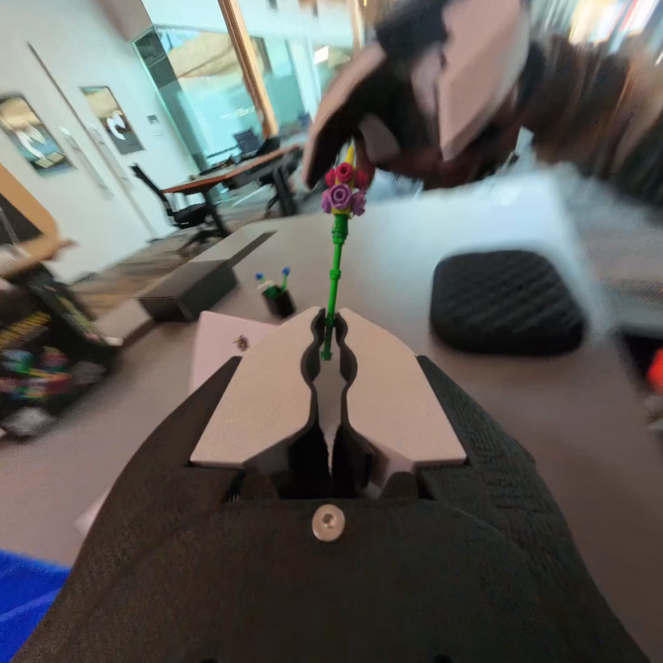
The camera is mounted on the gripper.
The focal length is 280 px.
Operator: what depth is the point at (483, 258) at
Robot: 12.8 in from the camera.
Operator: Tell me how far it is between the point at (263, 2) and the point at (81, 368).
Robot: That's roughly 291.0 in.
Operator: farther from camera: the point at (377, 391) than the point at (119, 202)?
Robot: No.
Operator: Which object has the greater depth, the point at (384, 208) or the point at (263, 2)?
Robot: The point at (263, 2), it's more distant.
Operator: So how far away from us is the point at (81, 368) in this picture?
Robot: The depth is 13.4 in.
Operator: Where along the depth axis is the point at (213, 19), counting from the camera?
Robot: I'd estimate 171.1 in.
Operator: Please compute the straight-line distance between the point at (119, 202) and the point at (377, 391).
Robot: Estimated: 215.3 in.
